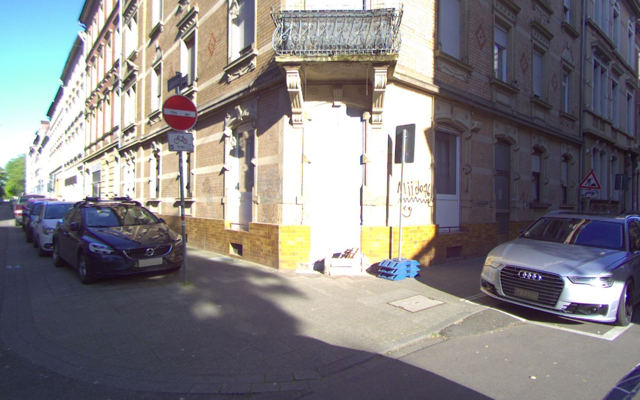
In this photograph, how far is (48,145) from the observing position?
5857cm

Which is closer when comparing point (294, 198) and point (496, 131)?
point (294, 198)

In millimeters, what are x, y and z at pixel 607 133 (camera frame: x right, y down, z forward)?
(13033, -2905, 16884)

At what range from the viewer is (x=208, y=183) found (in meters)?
11.2

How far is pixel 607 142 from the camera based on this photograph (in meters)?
17.3

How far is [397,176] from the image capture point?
8.00 metres

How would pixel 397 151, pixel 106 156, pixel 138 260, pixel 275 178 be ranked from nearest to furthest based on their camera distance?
pixel 138 260 → pixel 397 151 → pixel 275 178 → pixel 106 156

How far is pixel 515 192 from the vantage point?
11.7m

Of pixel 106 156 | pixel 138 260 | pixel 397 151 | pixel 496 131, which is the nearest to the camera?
pixel 138 260

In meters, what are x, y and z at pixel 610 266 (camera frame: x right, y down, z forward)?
(3.75, 0.83, 4.80)

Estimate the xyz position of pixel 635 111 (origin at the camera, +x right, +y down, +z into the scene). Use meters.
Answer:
(18.44, -4.95, 21.75)

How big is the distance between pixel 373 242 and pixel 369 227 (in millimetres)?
304

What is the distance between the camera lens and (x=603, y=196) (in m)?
16.9

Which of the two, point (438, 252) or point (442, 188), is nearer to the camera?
point (438, 252)

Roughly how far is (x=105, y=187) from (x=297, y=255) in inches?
808

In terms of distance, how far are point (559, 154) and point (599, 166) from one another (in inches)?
195

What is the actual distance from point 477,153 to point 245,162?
640cm

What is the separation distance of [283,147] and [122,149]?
1457 centimetres

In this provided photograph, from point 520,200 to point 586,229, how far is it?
14.7 ft

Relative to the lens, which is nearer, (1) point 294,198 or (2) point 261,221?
(1) point 294,198

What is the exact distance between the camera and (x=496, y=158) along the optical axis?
35.6ft

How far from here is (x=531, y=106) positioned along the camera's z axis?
12446 mm

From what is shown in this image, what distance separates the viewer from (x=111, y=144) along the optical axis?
21500 millimetres
